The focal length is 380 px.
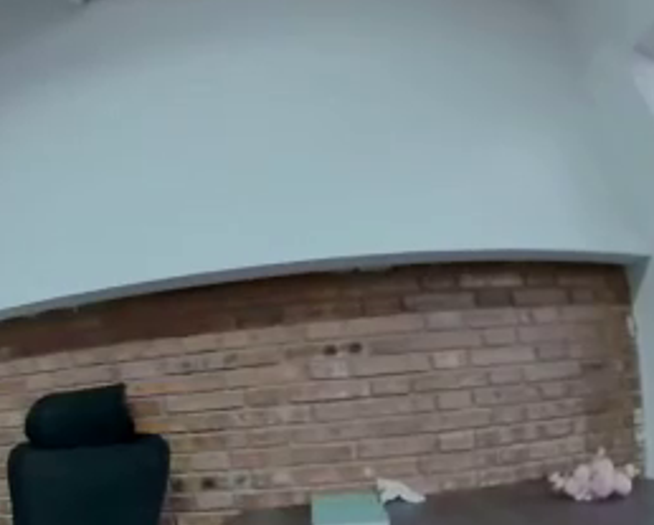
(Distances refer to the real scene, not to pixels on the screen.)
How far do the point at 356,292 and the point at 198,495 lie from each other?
0.745 meters

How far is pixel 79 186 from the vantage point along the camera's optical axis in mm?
1040

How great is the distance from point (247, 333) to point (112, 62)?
1.084 metres

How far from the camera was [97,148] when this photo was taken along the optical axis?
1.098 meters

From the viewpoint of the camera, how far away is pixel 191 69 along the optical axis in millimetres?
1252

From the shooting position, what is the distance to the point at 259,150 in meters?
1.150

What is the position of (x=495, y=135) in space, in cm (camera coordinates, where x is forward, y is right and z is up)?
(130.8, 54.0, 41.4)

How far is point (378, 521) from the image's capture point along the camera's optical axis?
28.12 inches

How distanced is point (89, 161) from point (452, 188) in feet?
3.515

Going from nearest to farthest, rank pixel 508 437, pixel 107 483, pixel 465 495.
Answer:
pixel 107 483 → pixel 465 495 → pixel 508 437

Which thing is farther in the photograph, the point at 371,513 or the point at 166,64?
the point at 166,64

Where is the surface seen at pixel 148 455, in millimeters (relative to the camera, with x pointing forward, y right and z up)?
(787, -428, -466)

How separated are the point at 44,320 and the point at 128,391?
383 mm

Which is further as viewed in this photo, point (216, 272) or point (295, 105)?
point (295, 105)

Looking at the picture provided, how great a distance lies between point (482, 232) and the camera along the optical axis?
1158 millimetres

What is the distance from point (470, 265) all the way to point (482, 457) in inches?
22.62

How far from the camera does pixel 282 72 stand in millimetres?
1282

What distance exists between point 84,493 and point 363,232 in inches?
40.10

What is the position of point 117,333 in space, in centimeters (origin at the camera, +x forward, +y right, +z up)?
(100.9, -60.9, -18.4)

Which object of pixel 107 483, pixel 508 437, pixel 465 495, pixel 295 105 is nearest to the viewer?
pixel 107 483

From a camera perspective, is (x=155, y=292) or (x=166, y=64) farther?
(x=166, y=64)

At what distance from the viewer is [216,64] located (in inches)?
49.98

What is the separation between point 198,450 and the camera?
0.925 meters
